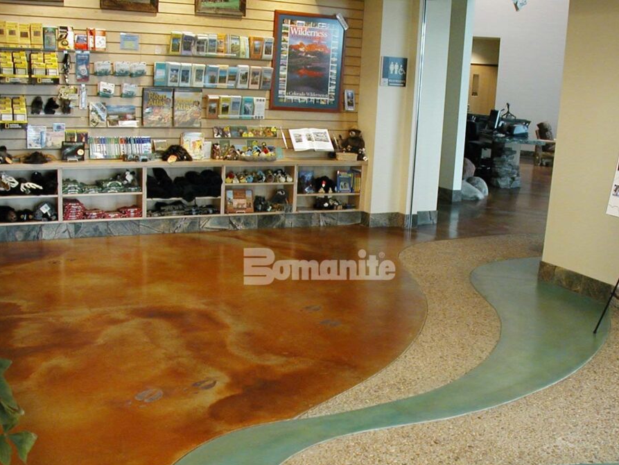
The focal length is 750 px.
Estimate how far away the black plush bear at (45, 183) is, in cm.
801.6
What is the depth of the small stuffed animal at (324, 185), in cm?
962.5
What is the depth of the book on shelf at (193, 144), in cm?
882.8
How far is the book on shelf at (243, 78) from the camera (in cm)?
892.2
